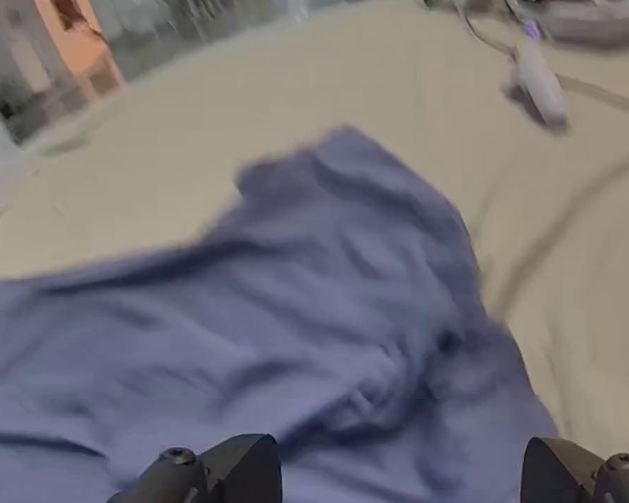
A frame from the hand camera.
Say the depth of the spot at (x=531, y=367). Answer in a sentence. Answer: The depth is 20.2 cm.
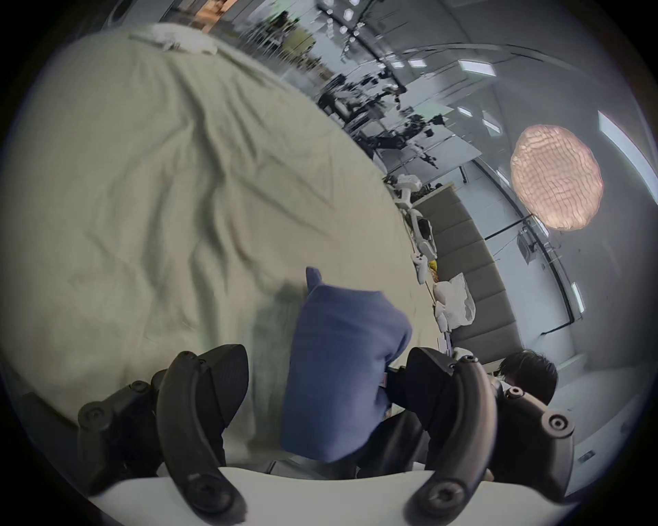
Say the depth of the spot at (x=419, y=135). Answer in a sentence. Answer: The depth is 206.0 cm.
